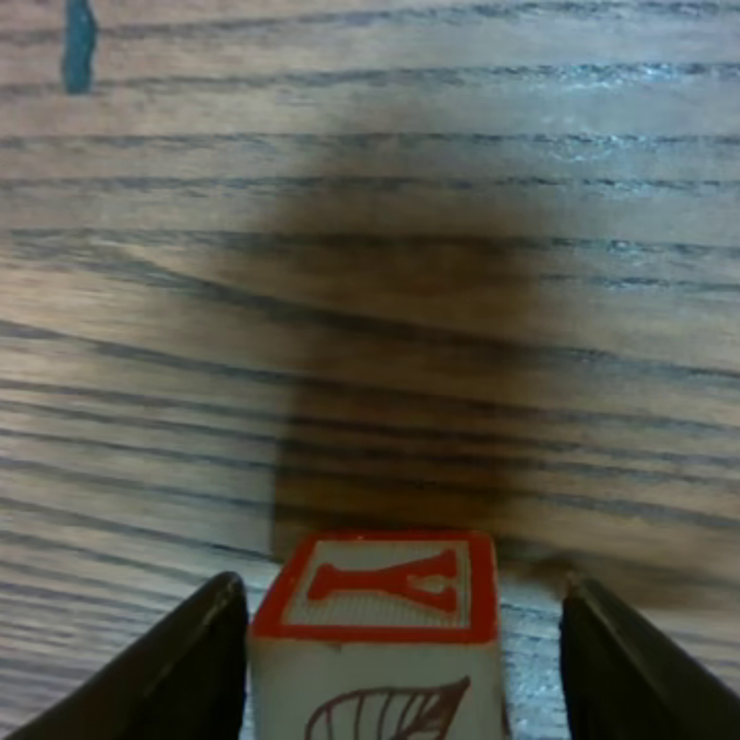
The distance separating the red-bordered block from the fingertips is 12 mm.
